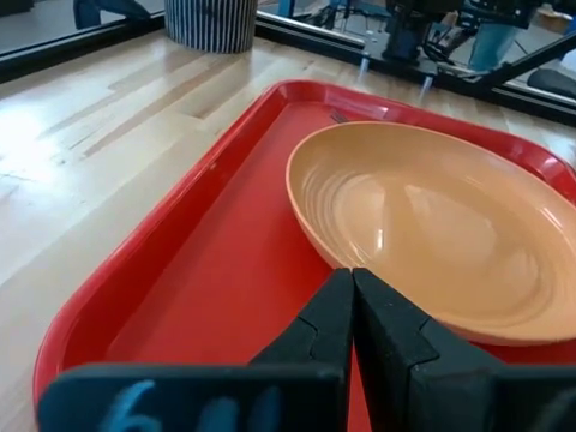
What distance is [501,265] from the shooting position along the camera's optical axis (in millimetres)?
273

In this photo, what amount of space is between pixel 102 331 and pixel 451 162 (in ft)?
1.012

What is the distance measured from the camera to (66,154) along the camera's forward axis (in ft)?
1.042

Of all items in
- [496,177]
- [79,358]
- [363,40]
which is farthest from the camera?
[363,40]

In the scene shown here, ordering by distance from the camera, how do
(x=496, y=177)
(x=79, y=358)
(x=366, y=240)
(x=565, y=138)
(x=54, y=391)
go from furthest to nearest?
(x=565, y=138) > (x=496, y=177) > (x=366, y=240) > (x=79, y=358) > (x=54, y=391)

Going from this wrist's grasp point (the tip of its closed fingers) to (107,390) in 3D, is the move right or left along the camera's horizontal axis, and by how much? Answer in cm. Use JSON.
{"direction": "left", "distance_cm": 3.5}

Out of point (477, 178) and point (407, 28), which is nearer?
point (477, 178)

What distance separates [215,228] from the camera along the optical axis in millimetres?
268

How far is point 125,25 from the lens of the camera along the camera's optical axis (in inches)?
21.28

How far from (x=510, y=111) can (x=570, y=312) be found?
0.460 metres

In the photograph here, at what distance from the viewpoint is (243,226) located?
27.4cm

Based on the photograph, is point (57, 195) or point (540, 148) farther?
point (540, 148)

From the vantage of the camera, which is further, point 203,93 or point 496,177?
point 203,93

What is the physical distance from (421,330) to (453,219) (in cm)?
27.0

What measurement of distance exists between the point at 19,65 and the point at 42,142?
0.144 metres

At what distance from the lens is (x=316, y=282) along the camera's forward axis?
0.799 feet

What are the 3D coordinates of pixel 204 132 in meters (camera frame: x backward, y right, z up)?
(-0.381, -0.079, 0.080)

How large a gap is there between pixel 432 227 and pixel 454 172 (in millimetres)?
81

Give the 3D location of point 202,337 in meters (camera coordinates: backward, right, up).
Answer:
(-0.202, -0.043, -0.062)

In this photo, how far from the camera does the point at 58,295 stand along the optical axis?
0.214 m

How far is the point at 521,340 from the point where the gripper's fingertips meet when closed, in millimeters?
139

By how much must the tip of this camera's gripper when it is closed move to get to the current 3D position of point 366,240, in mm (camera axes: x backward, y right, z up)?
(-168, 38, 3)

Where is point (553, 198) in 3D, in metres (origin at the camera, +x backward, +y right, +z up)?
(-0.305, 0.221, 0.015)

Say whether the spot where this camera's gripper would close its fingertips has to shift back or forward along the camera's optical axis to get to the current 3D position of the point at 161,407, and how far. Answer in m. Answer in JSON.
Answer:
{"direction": "back", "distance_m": 0.072}

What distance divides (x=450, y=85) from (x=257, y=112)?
1.257ft

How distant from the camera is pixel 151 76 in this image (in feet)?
1.526

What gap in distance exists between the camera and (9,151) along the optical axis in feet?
1.011
